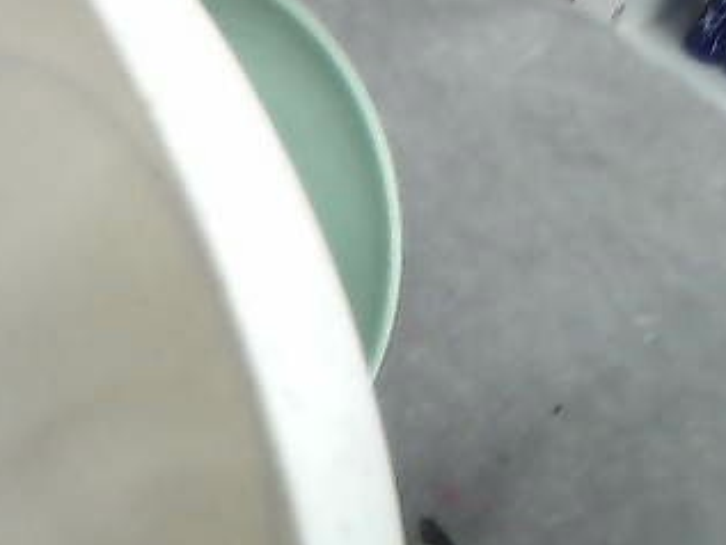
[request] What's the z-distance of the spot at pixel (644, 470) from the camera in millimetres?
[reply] I'd say 518 mm.
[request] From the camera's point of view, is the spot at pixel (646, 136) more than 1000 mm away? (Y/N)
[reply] N
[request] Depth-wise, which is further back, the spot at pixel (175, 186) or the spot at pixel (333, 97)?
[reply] The farther one is the spot at pixel (333, 97).
